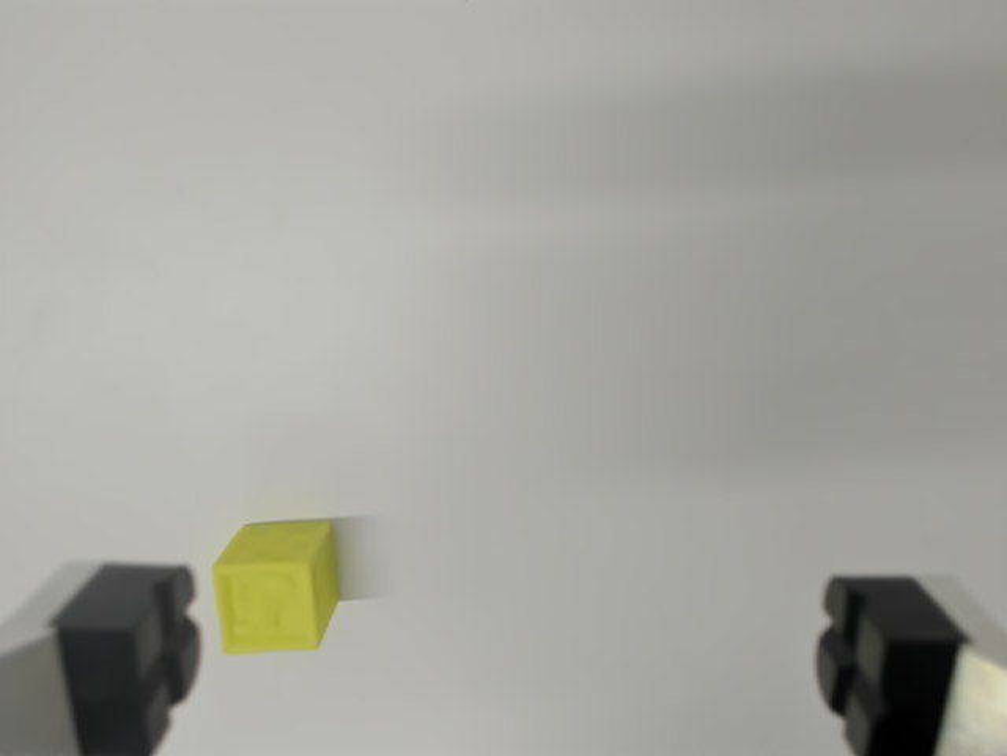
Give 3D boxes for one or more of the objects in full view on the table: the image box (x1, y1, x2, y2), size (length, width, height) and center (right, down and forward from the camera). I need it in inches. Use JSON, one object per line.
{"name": "yellow cube", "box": [214, 521, 338, 654], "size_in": [2.3, 2.3, 2.0], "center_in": [-5.1, 4.7, 18.6]}

